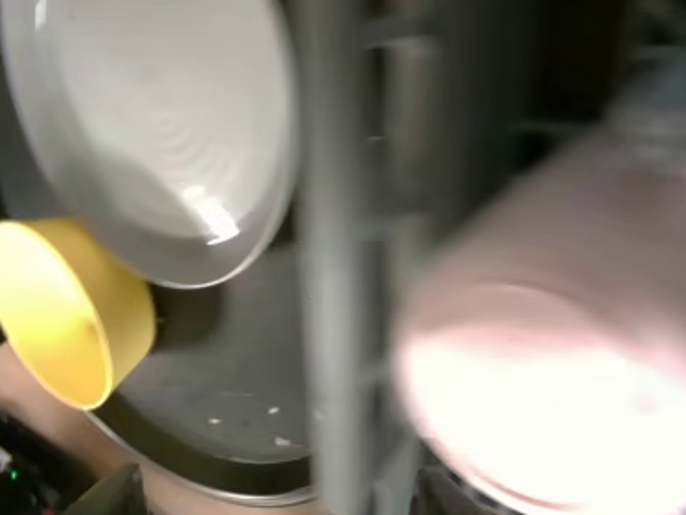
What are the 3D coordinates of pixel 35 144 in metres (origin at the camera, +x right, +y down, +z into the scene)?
(-0.168, -0.062, 0.310)

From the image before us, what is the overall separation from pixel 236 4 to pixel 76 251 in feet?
0.513

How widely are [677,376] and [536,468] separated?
31 millimetres

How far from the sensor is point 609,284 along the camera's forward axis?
94 millimetres

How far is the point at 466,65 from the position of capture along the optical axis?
147mm

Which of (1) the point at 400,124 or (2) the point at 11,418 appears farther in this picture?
(2) the point at 11,418

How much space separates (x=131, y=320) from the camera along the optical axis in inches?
12.51

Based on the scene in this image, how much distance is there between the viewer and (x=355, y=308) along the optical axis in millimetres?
134

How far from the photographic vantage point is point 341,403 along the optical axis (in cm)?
14.3

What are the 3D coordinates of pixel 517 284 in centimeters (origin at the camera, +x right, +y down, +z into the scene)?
(2.8, 0.4, 10.0)

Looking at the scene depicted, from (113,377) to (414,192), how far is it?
0.751 ft

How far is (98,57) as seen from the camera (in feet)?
0.935

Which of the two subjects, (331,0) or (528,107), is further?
(528,107)

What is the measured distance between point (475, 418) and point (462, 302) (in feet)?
0.078

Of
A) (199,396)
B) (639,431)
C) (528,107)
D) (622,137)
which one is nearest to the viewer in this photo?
(639,431)

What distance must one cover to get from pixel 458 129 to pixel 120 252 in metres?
0.218

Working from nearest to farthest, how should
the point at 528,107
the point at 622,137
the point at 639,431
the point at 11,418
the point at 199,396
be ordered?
the point at 639,431 → the point at 622,137 → the point at 528,107 → the point at 199,396 → the point at 11,418

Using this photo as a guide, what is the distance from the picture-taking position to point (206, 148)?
0.878 ft

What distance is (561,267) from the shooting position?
3.80 inches

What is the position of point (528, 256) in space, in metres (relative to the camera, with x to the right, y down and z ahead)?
(0.029, 0.000, 0.099)

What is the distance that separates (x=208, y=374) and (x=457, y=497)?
0.908 ft

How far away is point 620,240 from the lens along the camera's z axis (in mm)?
100

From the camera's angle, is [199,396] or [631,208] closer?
[631,208]
